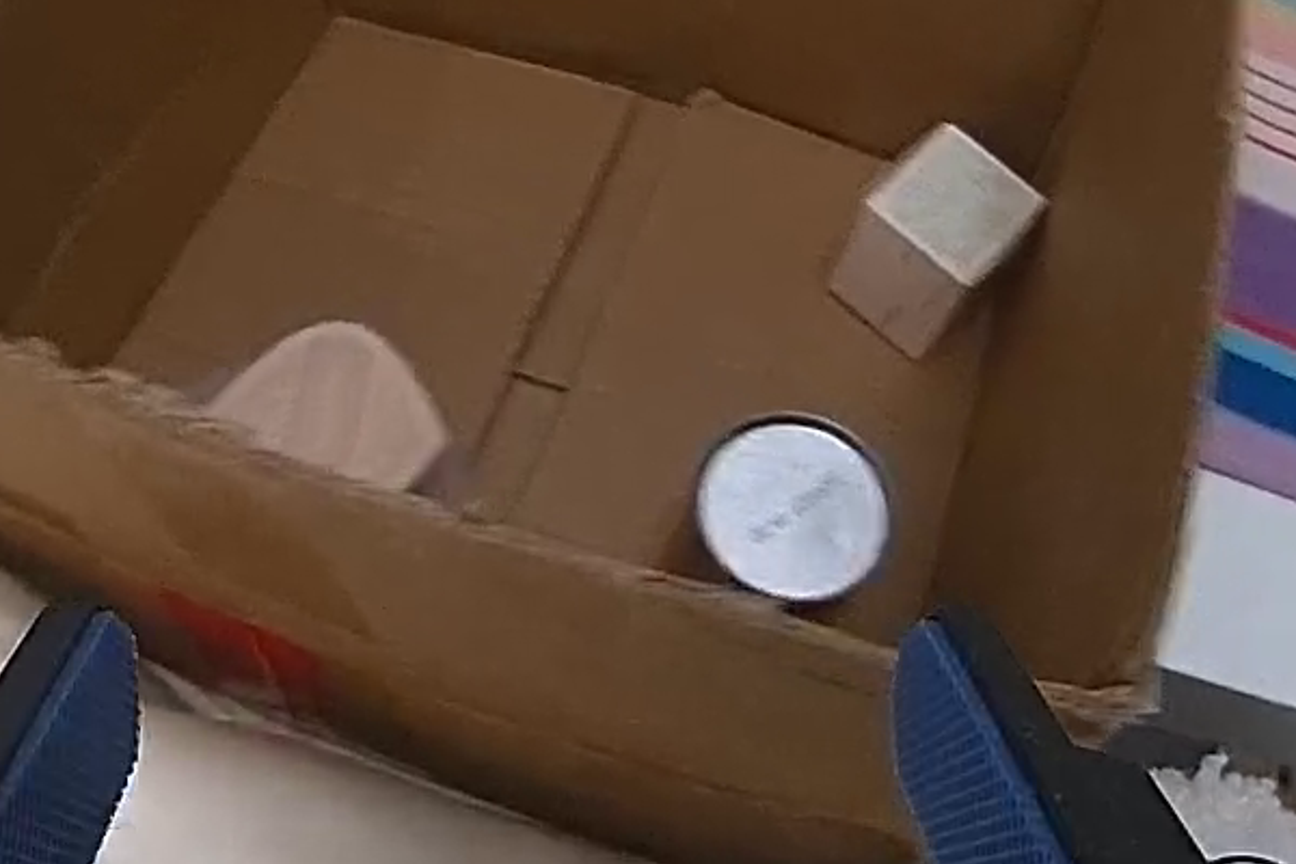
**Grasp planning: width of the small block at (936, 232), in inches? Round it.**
That'd be about 2in.

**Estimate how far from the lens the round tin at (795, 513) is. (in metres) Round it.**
0.34m.

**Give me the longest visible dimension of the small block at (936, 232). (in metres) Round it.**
0.07m, roughly.

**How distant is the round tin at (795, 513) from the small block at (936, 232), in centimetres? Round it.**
It's about 11cm.

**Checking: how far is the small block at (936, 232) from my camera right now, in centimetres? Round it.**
I'd say 40cm.

